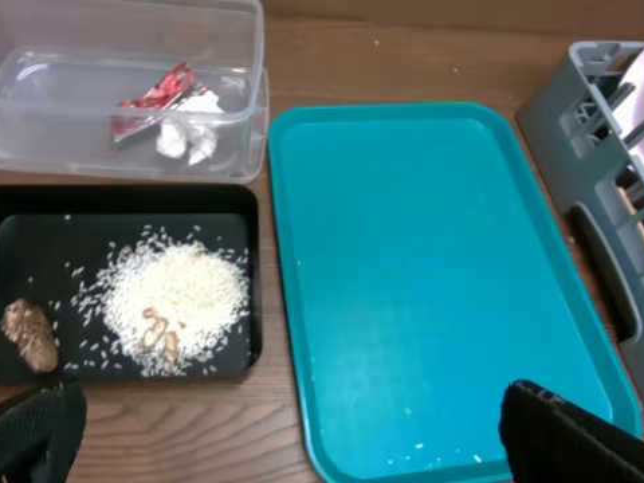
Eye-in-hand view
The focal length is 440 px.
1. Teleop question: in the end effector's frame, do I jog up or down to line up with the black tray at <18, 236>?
Down
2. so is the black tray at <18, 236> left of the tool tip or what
Yes
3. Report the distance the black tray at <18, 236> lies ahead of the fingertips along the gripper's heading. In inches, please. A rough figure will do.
12 inches
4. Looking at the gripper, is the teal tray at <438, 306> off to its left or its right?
Right
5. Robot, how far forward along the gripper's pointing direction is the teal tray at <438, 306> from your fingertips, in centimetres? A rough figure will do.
29 centimetres
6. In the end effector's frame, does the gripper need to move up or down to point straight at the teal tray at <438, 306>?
Down
